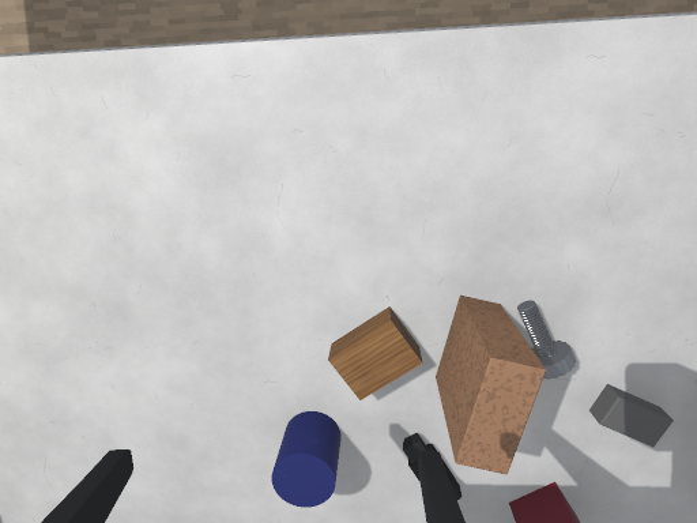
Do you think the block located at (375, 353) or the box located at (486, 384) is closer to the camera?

The box.

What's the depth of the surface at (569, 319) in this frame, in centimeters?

31.1 cm.

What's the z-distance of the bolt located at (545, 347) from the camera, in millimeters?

297 mm.

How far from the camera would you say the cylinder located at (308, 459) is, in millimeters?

299 mm.

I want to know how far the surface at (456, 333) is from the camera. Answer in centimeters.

29.8 cm.

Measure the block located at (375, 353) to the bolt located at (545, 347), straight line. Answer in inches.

4.3 in.

